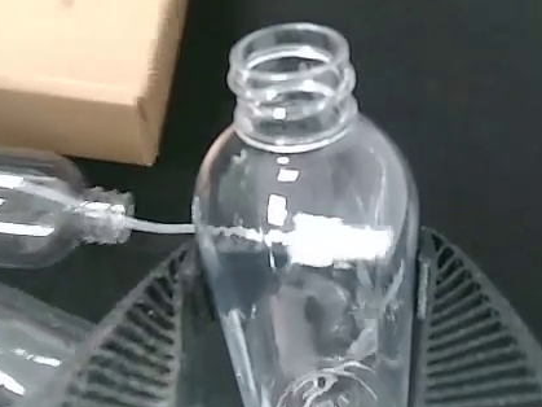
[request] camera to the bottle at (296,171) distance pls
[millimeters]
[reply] 109
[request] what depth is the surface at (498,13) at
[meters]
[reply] 0.292
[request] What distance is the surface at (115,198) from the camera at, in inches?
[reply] 8.9
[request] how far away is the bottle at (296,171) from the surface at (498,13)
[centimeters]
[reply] 23.3
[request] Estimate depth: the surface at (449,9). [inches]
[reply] 11.4
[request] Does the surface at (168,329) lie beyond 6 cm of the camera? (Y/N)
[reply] Y
